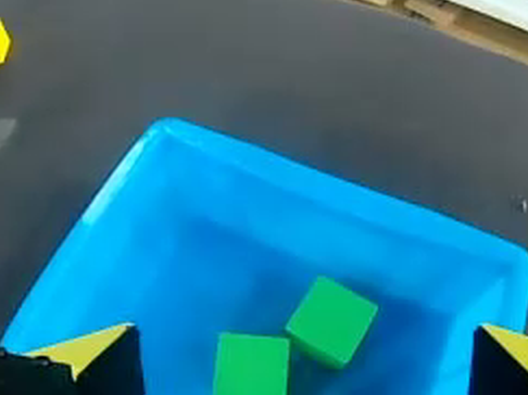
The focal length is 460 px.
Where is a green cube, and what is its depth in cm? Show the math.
Pixel: (331, 322)
Edges: (300, 305), (360, 340)
Span in the image = √((360 - 300)² + (340 - 305)²) = 69 px
Actual span ≈ 2.9 cm
Depth = focal length × actual span / span in the image = 460 × 2.9 / 69 = 19.3 cm
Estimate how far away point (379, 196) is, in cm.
17.5
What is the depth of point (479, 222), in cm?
25.3
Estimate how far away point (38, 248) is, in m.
0.229
